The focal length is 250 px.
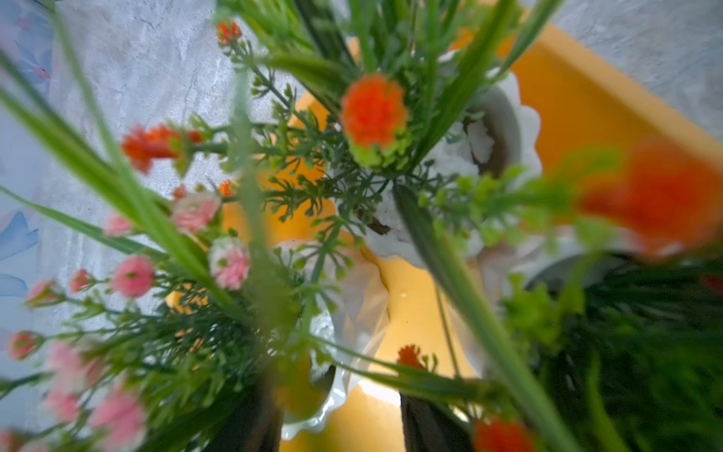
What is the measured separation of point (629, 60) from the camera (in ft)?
0.433

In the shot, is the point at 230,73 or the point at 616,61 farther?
the point at 230,73

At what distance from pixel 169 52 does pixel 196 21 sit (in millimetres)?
40

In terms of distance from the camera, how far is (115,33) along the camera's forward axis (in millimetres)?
277

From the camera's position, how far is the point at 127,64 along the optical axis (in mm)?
268

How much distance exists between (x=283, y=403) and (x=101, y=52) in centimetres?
40.0

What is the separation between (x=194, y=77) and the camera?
237mm

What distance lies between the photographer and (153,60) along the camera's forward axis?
0.839 feet

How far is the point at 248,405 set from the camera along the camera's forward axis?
2.70 inches

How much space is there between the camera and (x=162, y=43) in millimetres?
253

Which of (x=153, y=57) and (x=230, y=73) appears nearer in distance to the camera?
(x=230, y=73)

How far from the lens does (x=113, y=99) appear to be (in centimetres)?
27.3

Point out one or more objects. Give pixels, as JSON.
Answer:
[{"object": "potted gypsophila", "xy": [329, 399]}]

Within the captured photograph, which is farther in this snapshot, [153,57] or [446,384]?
[153,57]

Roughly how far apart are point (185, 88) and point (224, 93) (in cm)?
4.8

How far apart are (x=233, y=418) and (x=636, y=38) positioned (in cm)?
23.5

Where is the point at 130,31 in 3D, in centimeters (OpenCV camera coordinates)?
(-22.8, -19.4, 26.9)

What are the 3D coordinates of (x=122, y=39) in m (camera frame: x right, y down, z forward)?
(-0.241, -0.188, 0.273)
